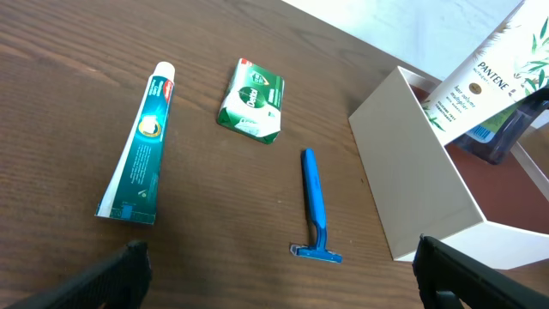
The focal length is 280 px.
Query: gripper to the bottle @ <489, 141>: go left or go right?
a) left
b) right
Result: b
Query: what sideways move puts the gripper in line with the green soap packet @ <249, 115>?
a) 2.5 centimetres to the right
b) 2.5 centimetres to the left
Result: b
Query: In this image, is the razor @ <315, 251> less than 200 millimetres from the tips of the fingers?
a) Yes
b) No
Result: a
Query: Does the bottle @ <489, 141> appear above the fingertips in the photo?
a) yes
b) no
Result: a
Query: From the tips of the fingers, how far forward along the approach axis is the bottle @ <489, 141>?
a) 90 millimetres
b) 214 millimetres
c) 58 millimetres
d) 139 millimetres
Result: b
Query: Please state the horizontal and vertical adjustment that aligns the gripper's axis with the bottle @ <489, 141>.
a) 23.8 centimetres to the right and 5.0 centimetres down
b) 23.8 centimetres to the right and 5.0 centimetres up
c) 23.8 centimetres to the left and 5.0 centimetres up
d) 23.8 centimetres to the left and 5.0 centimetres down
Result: a
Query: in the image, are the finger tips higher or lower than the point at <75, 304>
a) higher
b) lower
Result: a
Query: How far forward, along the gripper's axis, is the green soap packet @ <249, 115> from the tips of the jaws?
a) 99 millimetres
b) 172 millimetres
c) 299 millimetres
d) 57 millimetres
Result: b
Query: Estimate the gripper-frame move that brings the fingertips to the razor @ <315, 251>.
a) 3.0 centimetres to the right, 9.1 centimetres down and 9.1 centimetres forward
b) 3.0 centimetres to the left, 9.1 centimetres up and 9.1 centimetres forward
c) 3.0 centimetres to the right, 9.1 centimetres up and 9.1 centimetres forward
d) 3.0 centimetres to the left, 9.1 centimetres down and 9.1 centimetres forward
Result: a
